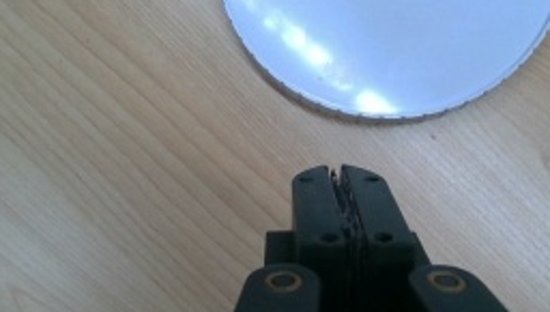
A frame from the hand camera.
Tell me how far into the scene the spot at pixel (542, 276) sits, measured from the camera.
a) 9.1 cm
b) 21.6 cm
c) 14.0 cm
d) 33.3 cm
b
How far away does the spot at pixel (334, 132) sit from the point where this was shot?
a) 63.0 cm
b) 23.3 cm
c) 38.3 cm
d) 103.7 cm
b
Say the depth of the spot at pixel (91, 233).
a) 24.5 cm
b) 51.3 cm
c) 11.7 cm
a
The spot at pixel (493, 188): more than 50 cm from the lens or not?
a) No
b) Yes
a
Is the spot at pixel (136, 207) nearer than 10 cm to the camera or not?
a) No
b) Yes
a
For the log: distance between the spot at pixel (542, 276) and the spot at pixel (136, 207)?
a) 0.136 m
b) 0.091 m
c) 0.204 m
c
